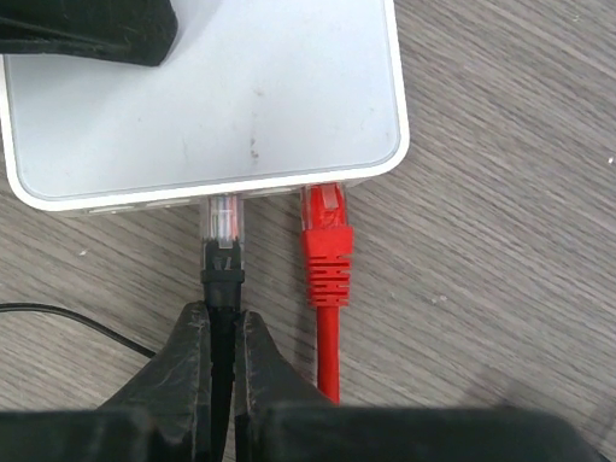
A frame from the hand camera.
The distance between the lens and the spot at pixel (494, 227) is 17.1 cm.
The depth of the spot at pixel (559, 331) minus the depth of the spot at pixel (95, 95) comes out to 5.2 cm.
The distance from the camera to the spot at pixel (484, 257) is 17.0 cm.
The depth at the spot at pixel (218, 0) is 12.9 cm.
The camera sees the spot at pixel (556, 282) at a depth of 17.4 cm.
Relative to the camera, the spot at pixel (599, 74) sits at a depth of 18.1 cm.
